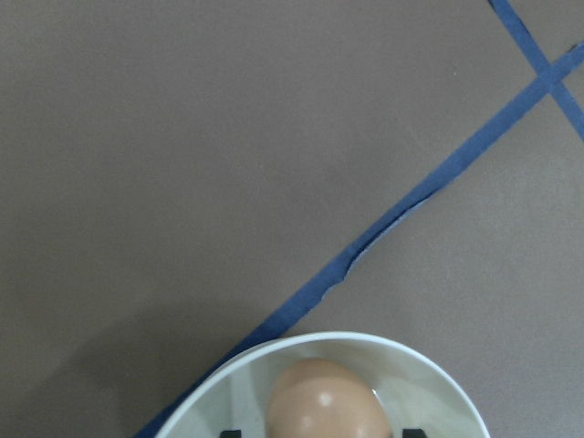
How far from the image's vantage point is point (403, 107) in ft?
0.626

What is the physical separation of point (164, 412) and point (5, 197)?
9.9cm

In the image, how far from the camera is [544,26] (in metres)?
0.212

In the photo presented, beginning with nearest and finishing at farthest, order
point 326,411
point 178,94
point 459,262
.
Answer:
point 326,411, point 178,94, point 459,262

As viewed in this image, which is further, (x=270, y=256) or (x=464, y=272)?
(x=464, y=272)

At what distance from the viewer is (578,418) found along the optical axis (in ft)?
0.671

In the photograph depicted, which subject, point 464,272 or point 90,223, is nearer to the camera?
point 90,223

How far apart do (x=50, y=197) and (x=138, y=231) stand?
33mm

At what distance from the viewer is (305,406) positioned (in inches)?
5.90

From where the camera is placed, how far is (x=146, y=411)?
6.30 inches

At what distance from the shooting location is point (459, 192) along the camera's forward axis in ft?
0.640

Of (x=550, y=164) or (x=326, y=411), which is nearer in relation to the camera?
(x=326, y=411)

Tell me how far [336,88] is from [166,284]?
0.354ft

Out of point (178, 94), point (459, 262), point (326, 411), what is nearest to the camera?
point (326, 411)

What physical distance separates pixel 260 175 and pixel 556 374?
170 millimetres

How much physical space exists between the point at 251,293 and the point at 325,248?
36 millimetres

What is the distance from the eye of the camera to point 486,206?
19.8cm

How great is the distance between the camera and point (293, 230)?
176 millimetres

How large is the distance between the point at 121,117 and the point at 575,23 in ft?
0.742

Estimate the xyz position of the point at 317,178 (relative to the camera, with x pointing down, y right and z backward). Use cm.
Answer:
(-1.8, 1.0, -18.0)

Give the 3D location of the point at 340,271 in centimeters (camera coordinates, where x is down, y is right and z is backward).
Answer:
(2.1, 2.1, -18.0)

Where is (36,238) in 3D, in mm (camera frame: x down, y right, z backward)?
(6, -93, -154)

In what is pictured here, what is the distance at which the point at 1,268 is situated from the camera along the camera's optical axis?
151 mm
